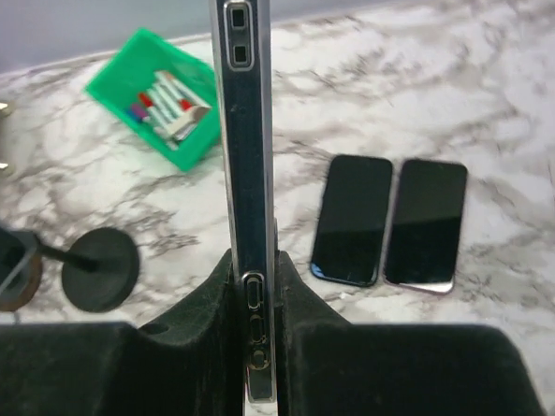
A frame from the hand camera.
In camera coordinates, the spot at column 370, row 315 has a depth of 38.6 centimetres.
In this image, the depth of the spot at column 327, row 275 is roughly 40.0 centimetres.
The estimated depth of the spot at column 543, row 322 from the camera is 34.7 centimetres.
Looking through the camera, the spot at column 401, row 131 is about 44.5 centimetres away.
The spot at column 74, row 189 and the spot at column 303, row 164 differ in depth, and the closer of them is the spot at column 303, row 164.
